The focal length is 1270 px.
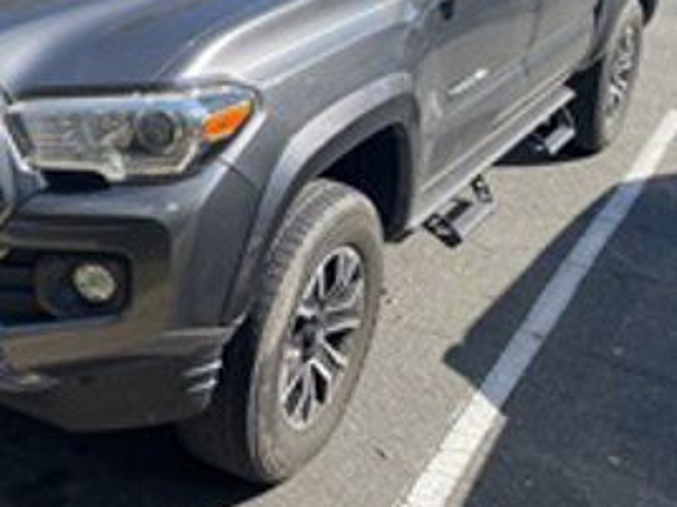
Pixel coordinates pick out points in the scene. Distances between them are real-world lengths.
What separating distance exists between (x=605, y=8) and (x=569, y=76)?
1.31 ft

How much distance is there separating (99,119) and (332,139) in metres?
0.68

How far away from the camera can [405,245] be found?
199 inches

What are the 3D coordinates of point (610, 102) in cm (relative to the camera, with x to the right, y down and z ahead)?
(134, -75, 630)

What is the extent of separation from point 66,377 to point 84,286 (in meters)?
0.21

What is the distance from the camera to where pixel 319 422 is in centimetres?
350

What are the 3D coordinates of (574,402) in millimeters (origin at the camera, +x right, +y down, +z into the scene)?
(738, 463, 4058)

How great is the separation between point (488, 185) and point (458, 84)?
188cm

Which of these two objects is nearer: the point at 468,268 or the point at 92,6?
the point at 92,6

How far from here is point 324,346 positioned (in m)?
3.46

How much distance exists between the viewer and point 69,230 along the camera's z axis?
2632 mm

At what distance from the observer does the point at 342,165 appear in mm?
3636

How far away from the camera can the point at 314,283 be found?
10.8 ft

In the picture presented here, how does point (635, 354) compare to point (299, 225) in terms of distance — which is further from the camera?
point (635, 354)

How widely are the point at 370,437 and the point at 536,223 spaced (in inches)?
77.7

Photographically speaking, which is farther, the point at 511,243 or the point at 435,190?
the point at 511,243

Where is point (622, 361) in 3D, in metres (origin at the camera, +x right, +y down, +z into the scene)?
(0.95, 0.36, 4.35)

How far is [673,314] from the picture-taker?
4741 millimetres

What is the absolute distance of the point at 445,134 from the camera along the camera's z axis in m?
3.98

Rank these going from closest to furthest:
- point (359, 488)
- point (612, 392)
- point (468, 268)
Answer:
point (359, 488) < point (612, 392) < point (468, 268)

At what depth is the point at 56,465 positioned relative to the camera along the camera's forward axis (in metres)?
3.47

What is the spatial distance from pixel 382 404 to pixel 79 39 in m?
1.66

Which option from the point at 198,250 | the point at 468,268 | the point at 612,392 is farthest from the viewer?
the point at 468,268
